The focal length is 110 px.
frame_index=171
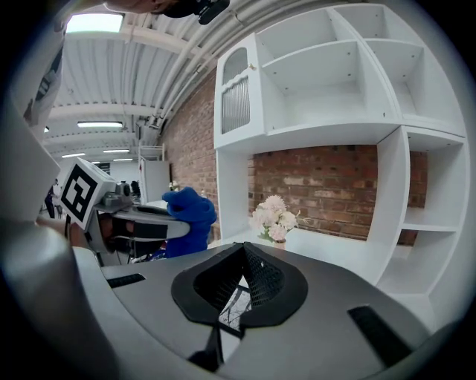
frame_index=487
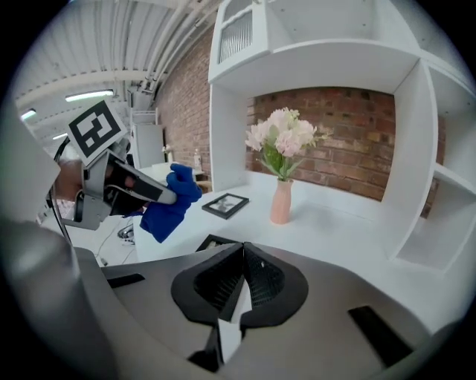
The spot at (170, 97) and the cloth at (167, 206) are 227 centimetres apart.
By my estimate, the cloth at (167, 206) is 17 centimetres from the camera.
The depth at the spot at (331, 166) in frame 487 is 43 centimetres.
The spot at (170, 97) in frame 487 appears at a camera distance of 137 centimetres.
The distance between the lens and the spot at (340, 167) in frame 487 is 40 centimetres.
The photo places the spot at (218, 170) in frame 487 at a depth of 53 centimetres.
